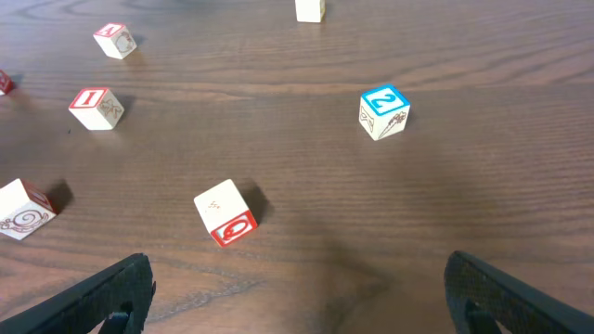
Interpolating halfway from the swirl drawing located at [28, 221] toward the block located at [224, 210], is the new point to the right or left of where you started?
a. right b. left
a.
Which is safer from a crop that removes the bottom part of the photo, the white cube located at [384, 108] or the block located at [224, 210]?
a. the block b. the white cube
b.
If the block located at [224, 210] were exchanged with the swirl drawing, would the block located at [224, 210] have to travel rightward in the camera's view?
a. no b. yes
a.
